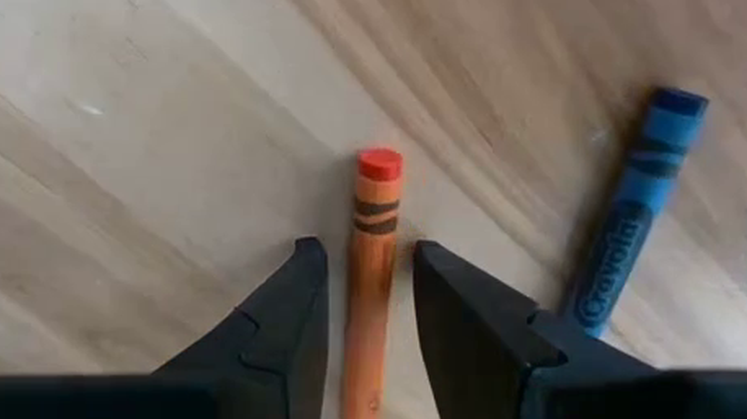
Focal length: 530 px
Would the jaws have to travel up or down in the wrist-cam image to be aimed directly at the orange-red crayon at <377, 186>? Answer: Up
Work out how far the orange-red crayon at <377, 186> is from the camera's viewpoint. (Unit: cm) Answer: 9.6 centimetres
